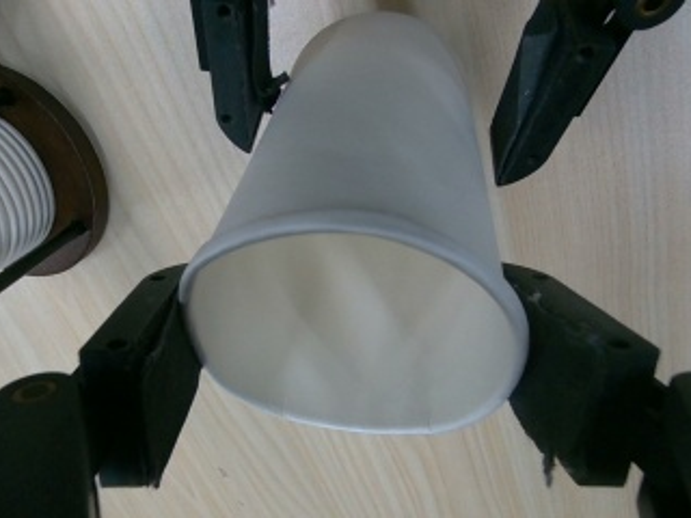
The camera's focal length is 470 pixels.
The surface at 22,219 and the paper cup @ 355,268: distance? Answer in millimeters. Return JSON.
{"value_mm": 165}
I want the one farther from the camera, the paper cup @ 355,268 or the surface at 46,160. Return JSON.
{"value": "surface at 46,160"}
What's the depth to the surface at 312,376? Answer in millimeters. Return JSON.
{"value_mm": 98}
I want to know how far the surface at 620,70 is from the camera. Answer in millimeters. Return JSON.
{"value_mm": 165}
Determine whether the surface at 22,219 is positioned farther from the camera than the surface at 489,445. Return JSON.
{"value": false}
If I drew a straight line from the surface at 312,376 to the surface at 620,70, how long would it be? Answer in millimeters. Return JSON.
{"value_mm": 149}
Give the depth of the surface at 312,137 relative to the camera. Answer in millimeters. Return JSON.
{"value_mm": 79}
